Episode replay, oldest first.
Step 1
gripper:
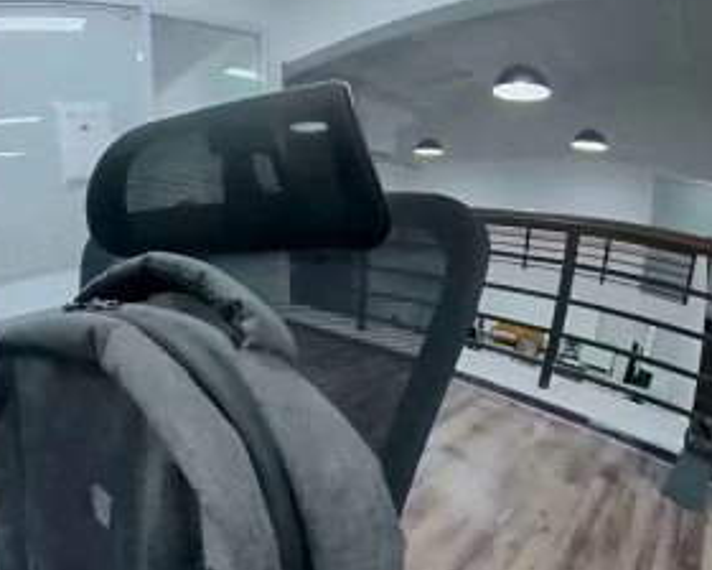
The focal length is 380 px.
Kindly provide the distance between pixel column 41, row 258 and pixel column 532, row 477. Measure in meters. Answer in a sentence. The distance is about 2.86 metres.
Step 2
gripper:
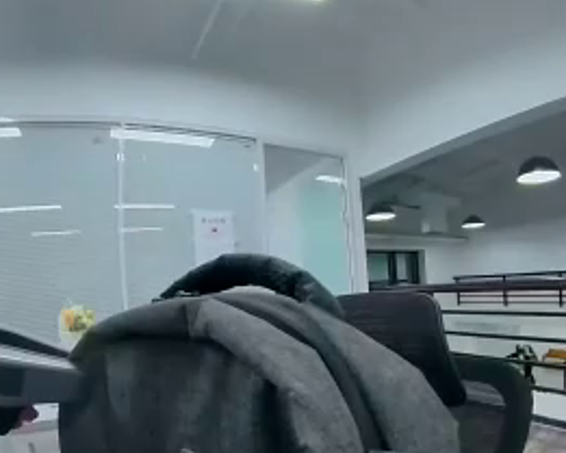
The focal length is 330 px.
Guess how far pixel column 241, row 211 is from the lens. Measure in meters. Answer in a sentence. It's about 2.94 metres away.
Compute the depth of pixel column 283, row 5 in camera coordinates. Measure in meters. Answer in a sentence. I'd say 2.82 metres.
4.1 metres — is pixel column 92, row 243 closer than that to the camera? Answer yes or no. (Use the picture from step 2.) Yes
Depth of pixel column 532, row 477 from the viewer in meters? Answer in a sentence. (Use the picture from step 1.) The camera is 1.45 metres from pixel column 532, row 477.
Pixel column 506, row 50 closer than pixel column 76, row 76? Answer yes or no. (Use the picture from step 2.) Yes
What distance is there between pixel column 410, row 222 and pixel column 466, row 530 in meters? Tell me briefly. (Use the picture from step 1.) Approximately 1.16 metres.
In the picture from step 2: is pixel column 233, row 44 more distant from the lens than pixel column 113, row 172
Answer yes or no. Yes
